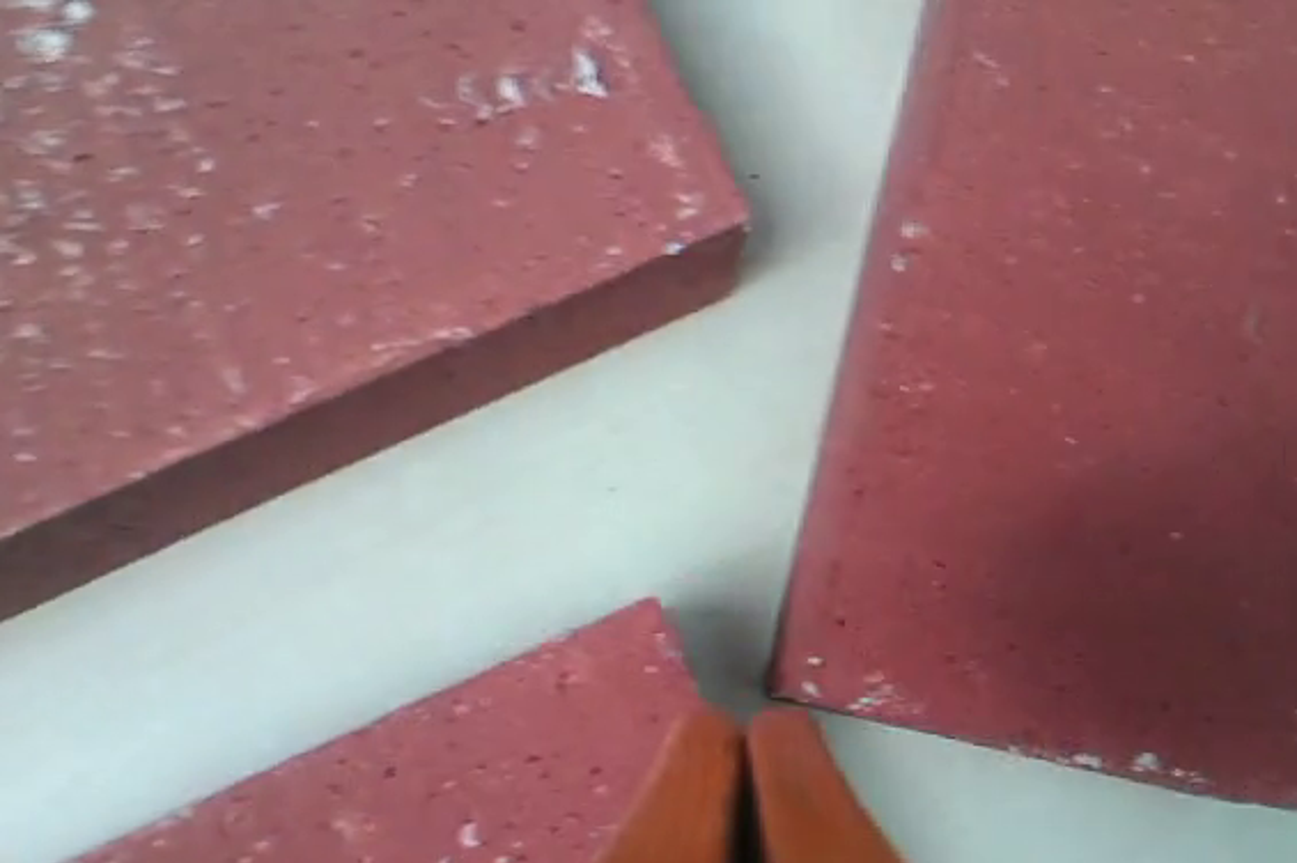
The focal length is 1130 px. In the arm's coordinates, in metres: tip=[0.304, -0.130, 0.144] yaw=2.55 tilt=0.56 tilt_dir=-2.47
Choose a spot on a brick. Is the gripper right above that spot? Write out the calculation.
Brick: pixel (1089, 538)
Going straight down, the gripper lands at: (641, 751)
Offset right in the picture: about 0.096 m
Offset up in the picture: about 0.044 m
Picture right, in the arm's axes = (cos(yaw), sin(yaw)) = (cos(2.55), sin(2.55)) = (-0.830, 0.558)
Picture up, in the arm's axes = (-sin(yaw), cos(yaw)) = (-0.558, -0.830)
Move = offset right * picture right + offset up * picture up = 0.096 * (-0.830, 0.558) + 0.044 * (-0.558, -0.830) = (-0.104, 0.017) m
Goal = tip + move = (0.304, -0.130) + (-0.104, 0.017) = (0.200, -0.113) m
Distance to move = sqrt((-0.104)^2 + 0.017^2) = 0.105 m
Lined up (within 0.02 m)? 0.105 >= 0.02, so no
